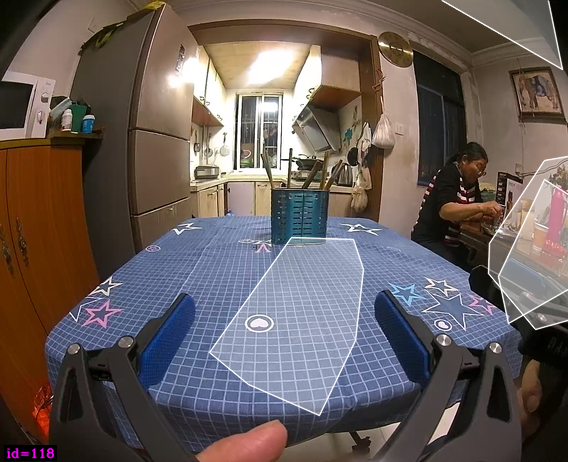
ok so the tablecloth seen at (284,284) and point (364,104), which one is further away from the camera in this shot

Point (364,104).

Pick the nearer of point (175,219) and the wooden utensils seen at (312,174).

The wooden utensils seen at (312,174).

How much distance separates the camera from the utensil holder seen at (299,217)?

53.4 cm.

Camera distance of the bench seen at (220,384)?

16.1 cm.

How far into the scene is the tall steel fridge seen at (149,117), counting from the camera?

68.4 cm.

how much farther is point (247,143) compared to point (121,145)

275.0 cm.

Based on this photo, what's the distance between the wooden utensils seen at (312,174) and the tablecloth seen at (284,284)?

27.1 cm.

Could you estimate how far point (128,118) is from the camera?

60.5 cm.

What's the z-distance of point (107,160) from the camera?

64.7 cm.

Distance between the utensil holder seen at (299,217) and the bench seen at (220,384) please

42.5 cm.

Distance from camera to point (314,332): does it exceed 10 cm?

Yes.

